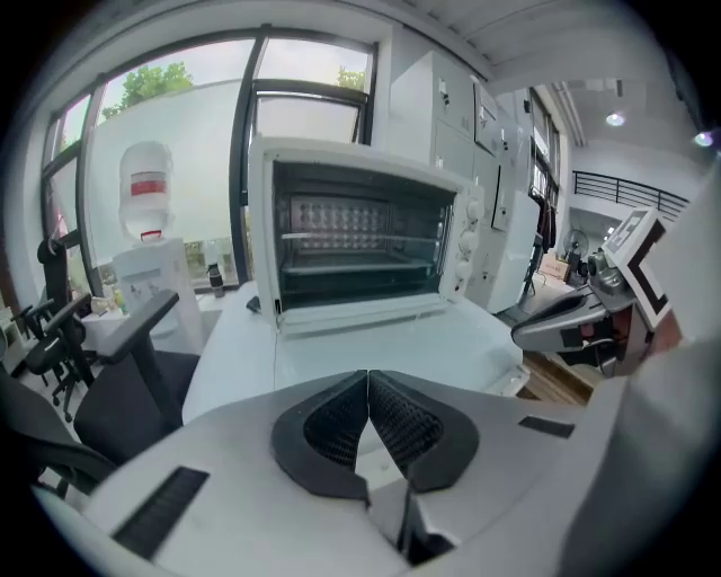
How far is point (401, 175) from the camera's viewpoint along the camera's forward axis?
228mm

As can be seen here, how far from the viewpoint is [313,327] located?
0.840 feet

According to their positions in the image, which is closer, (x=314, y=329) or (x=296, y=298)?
(x=314, y=329)

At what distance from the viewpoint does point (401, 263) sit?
0.361 meters

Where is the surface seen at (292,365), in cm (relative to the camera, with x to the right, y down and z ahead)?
(-9.6, 10.4, 20.6)

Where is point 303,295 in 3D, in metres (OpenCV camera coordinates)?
(-0.112, 0.015, 0.305)

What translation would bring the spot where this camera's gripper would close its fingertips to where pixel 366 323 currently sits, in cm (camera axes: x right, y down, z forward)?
(-0.3, 1.3, 19.7)

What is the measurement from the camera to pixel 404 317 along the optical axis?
0.336 meters

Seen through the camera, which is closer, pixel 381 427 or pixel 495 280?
pixel 381 427

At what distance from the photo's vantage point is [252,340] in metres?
0.234

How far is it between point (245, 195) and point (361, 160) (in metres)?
1.145

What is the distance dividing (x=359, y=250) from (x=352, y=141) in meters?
1.253

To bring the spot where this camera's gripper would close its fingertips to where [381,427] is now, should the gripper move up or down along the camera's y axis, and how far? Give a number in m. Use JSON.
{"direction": "down", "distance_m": 0.029}

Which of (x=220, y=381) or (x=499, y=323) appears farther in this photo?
(x=499, y=323)

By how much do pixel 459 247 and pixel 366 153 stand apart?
9.48 inches

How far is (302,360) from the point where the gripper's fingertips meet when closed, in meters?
0.149

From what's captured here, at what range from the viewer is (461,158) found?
2.146 ft

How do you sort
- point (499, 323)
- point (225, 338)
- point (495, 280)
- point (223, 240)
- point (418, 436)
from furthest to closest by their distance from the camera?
point (495, 280), point (223, 240), point (499, 323), point (225, 338), point (418, 436)

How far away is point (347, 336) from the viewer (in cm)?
27.3

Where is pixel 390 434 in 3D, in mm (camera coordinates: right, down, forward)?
(14, 79, 75)

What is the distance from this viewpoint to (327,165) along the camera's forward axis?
196 millimetres

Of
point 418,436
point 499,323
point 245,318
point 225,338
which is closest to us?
point 418,436

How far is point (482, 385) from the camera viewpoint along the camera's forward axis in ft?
0.627

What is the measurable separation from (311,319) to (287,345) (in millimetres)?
54

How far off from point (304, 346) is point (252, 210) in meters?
0.199

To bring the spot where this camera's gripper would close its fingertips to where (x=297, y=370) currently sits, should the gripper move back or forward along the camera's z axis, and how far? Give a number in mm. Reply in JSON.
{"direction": "forward", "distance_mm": 91}

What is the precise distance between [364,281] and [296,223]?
0.800 feet
